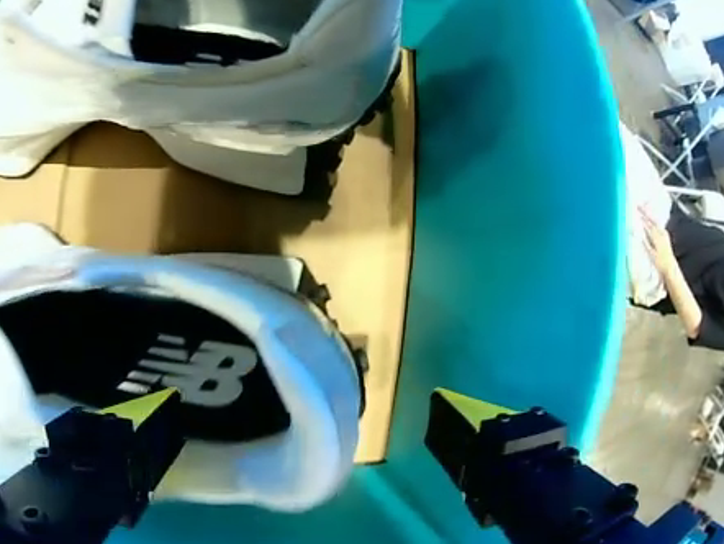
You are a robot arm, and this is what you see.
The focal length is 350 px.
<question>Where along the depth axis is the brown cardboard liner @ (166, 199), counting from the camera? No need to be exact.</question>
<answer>161 millimeters</answer>
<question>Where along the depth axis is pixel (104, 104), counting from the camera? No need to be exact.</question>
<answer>84 millimeters</answer>
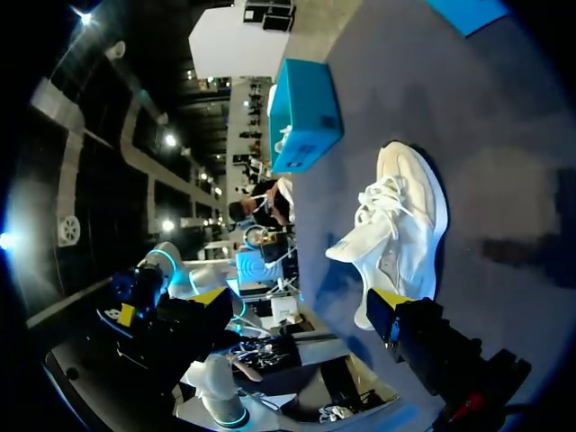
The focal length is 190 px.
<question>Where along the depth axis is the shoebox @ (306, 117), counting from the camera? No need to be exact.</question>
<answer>436 millimeters</answer>
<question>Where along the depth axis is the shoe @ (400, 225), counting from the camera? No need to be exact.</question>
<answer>209 millimeters</answer>
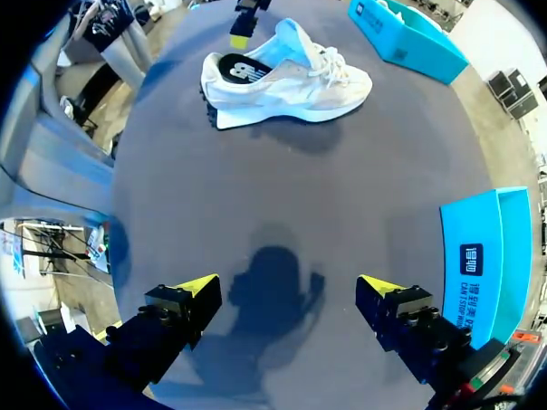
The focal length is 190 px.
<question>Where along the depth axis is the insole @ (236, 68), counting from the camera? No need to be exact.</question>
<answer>222 millimeters</answer>
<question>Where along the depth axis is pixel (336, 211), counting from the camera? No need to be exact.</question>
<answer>267 millimeters</answer>
